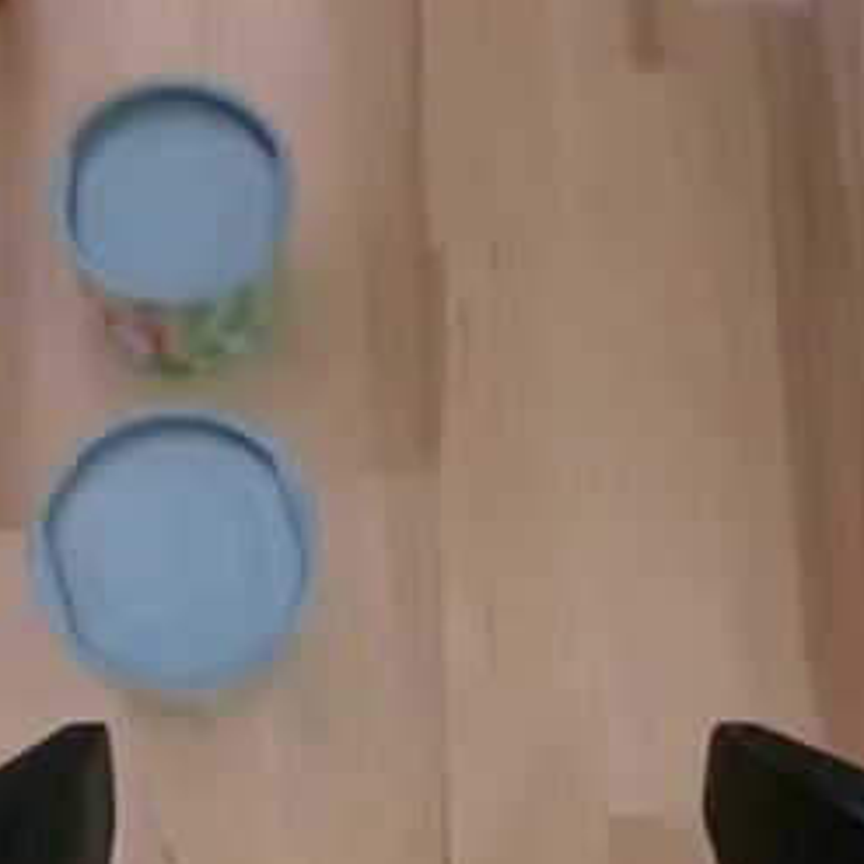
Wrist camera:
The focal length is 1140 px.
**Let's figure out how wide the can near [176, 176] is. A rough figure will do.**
~60 millimetres

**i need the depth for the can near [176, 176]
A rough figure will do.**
~300 millimetres

